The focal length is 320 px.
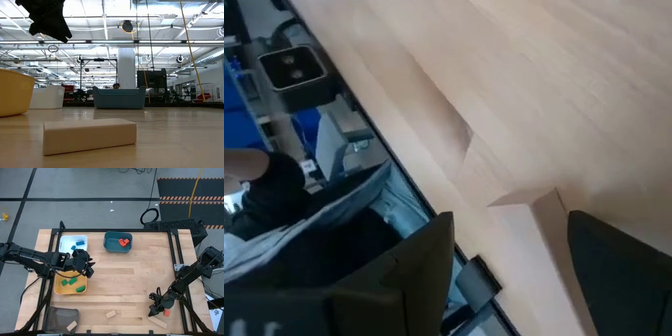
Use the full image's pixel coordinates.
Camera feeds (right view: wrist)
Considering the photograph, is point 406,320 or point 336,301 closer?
point 336,301

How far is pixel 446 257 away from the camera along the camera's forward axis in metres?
0.089

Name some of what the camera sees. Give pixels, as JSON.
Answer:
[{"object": "long tan block", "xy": [529, 256]}, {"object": "person", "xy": [252, 187]}]

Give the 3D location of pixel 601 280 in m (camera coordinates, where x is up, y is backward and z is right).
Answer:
(-0.029, -0.078, 0.040)

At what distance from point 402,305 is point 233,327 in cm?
2.7

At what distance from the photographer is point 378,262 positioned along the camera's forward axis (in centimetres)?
7.1

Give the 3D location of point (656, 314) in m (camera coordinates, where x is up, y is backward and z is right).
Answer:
(-0.028, -0.057, 0.040)

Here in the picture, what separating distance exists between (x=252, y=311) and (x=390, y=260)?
0.117 ft

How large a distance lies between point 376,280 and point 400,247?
16mm

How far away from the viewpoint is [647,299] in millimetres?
59

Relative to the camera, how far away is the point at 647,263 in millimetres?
64

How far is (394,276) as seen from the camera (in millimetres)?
64

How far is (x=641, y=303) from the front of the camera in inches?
2.43

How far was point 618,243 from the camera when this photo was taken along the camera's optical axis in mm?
74

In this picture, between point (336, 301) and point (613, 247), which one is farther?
point (613, 247)

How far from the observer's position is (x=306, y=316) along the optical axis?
0.121 ft

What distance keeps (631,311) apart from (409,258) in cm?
5.0
